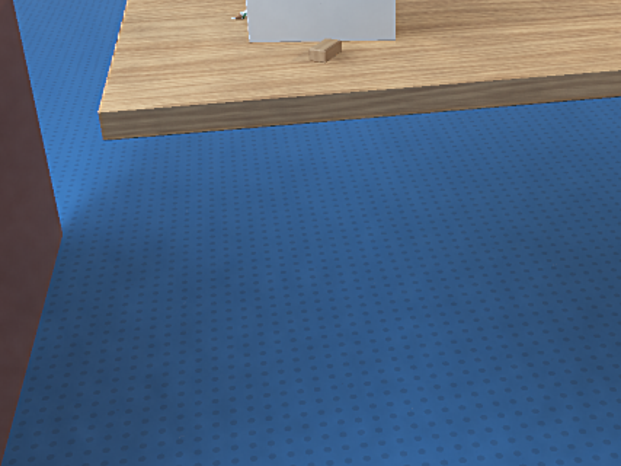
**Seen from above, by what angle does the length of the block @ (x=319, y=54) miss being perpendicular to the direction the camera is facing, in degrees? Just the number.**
62

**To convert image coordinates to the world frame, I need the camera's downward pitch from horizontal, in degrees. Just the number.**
31

